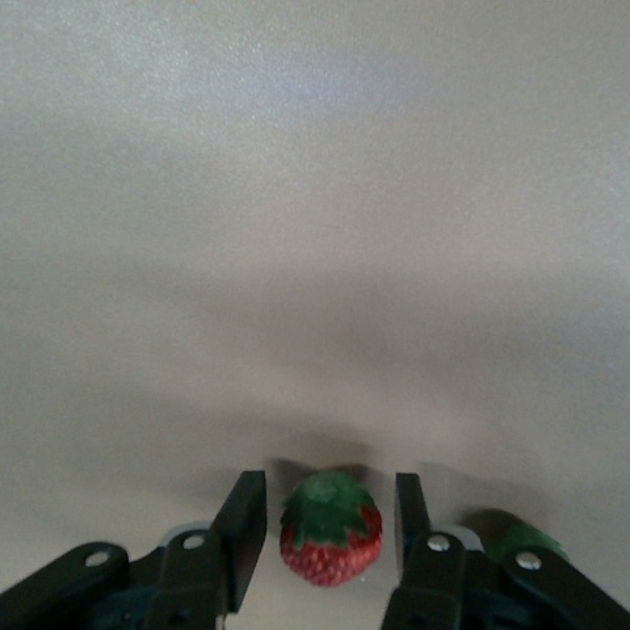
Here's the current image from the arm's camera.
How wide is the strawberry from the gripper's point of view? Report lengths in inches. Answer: 1.2 in
